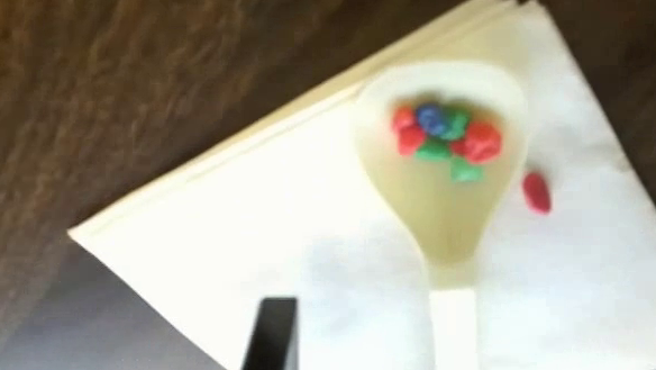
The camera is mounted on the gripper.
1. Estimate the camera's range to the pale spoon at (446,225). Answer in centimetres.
18 centimetres
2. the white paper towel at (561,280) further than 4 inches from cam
yes
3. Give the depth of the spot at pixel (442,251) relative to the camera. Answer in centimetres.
19 centimetres
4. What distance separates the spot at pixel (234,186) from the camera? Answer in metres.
0.19 metres
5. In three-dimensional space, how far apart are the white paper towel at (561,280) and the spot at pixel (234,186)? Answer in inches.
3 inches
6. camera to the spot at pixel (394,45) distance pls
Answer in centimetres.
17 centimetres
